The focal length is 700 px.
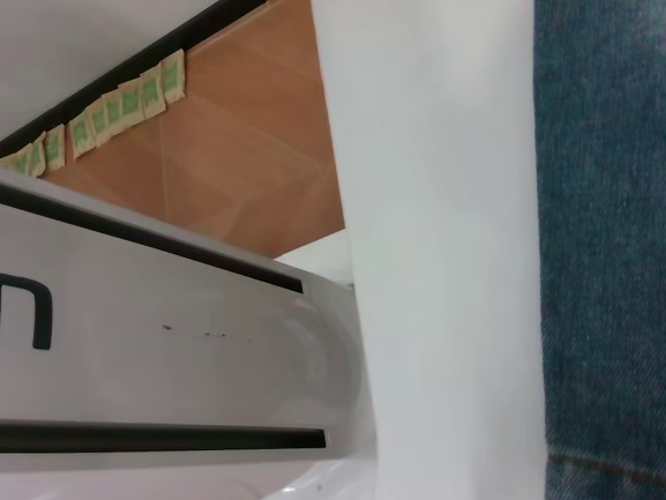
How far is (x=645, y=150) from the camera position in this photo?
24.1 cm

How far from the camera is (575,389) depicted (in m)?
0.237

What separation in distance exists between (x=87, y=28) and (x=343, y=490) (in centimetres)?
106.4

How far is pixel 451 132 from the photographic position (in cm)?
25.3

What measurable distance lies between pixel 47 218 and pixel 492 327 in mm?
315

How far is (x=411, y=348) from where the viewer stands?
244 millimetres

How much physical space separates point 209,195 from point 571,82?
112.8cm

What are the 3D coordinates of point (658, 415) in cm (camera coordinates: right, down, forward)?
(10.7, 5.4, 23.0)

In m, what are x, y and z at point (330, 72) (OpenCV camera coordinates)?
(-0.001, -0.072, 0.283)

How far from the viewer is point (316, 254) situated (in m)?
0.845

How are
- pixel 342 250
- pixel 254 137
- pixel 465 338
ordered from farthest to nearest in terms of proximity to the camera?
pixel 254 137 > pixel 342 250 > pixel 465 338

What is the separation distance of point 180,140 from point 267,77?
0.230 metres

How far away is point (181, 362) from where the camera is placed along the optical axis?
0.493 meters

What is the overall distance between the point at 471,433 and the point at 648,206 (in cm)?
9.8

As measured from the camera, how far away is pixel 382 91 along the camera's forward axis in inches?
10.59

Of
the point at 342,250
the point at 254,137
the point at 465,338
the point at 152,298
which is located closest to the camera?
the point at 465,338

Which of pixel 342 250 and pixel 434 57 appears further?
pixel 342 250

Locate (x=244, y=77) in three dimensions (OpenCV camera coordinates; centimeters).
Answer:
(-17.0, -32.9, 134.4)

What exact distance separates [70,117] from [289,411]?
125.0 centimetres

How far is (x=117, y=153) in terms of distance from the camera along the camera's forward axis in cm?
151.0

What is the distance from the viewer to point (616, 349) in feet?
0.777

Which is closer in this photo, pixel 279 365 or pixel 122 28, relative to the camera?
pixel 279 365

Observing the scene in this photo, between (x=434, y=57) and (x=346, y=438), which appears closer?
(x=434, y=57)
